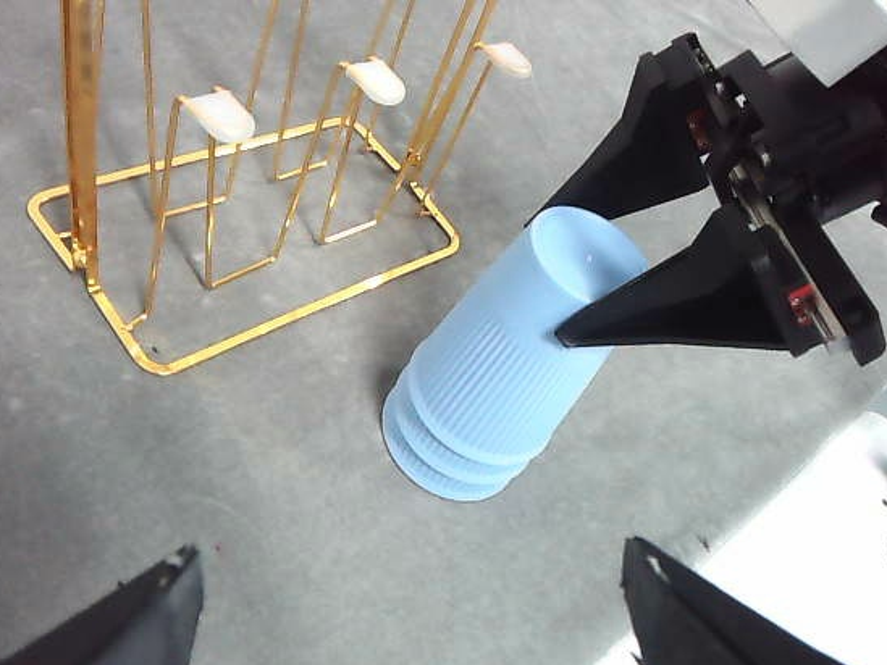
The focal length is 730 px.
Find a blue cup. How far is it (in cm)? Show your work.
Pixel: (487, 388)
Edges: (458, 304), (573, 405)
Size in pixels = √((573 - 458)² + (405 - 304)²) = 153 px
Actual size ≈ 7.0 cm
Distance = focal length × actual size / size in pixels = 730 × 7.0 / 153 = 33.4 cm
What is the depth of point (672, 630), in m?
0.101
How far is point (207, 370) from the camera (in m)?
0.383
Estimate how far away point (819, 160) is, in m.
0.246
